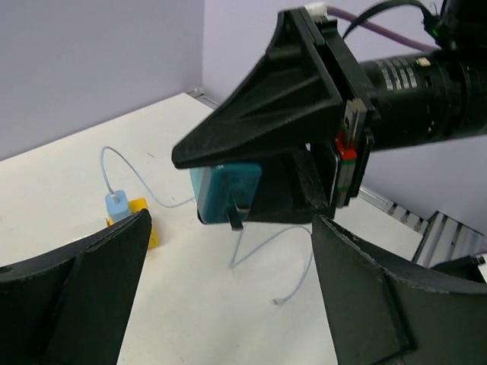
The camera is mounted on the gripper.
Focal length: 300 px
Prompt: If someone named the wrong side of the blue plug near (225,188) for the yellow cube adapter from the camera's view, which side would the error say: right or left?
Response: Right

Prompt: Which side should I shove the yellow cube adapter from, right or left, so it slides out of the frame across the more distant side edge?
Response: Left

